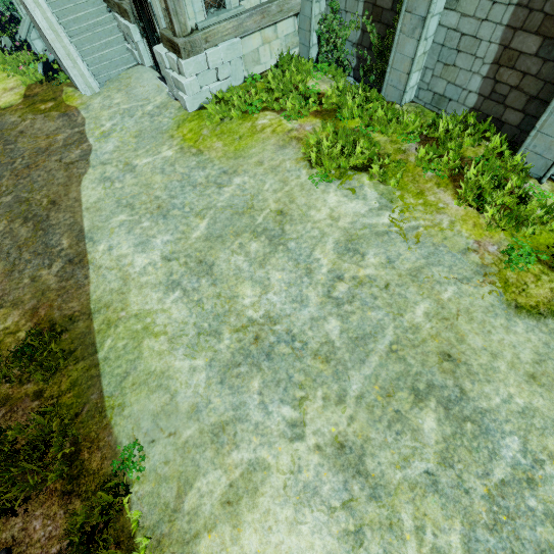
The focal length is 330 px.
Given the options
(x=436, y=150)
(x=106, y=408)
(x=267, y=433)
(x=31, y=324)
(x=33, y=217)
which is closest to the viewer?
(x=267, y=433)

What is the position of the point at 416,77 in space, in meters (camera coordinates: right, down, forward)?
(3.46, -5.00, 8.16)

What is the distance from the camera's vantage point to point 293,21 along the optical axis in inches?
384

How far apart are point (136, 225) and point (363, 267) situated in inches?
204

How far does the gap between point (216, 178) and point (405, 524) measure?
7.44m

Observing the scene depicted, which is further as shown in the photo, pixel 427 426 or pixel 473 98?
pixel 473 98

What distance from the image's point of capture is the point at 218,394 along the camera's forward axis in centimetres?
534

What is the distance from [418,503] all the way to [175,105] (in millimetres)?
11177

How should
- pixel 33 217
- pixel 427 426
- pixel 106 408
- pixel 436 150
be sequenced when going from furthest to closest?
pixel 33 217, pixel 436 150, pixel 106 408, pixel 427 426

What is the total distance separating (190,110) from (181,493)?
926 centimetres

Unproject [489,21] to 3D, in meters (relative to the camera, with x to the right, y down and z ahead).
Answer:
(4.25, -5.14, 6.62)

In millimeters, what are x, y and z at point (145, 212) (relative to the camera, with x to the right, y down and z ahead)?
(-3186, -1555, 7649)

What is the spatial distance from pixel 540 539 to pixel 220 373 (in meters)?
4.42

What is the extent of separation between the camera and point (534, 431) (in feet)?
14.9

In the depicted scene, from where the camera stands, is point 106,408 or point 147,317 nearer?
point 106,408

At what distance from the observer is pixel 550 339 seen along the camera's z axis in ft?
16.9

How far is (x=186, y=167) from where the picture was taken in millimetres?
8412

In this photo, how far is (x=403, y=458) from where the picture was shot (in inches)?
175

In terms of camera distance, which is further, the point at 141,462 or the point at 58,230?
the point at 58,230

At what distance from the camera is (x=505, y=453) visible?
14.5 feet

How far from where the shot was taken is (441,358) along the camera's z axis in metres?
5.10

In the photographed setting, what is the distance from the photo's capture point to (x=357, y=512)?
4.19m

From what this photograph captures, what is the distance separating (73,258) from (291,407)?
580 centimetres
